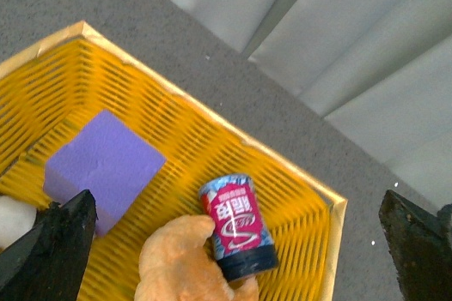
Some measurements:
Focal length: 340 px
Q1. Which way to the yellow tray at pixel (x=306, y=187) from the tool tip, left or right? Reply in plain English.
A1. I'd say right.

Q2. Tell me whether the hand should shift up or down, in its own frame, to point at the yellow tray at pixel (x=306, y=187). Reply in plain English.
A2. The gripper should go down.

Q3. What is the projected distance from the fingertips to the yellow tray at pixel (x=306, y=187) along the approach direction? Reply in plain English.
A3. 16.0 centimeters.

